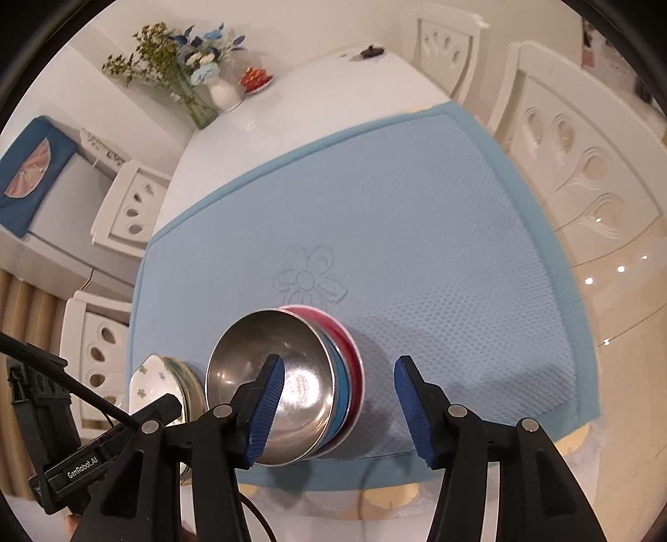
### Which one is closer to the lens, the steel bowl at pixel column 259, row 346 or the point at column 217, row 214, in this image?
steel bowl at pixel column 259, row 346

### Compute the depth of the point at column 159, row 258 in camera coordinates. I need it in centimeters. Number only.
46.0

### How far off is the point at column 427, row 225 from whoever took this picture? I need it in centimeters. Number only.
26.4

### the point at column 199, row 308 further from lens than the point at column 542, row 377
Yes.

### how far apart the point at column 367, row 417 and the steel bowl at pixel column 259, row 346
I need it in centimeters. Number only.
12.1

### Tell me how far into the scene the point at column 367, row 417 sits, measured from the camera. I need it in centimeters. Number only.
22.5

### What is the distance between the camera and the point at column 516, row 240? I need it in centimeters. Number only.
21.8

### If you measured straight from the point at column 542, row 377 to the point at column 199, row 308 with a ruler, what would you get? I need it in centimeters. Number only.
44.2

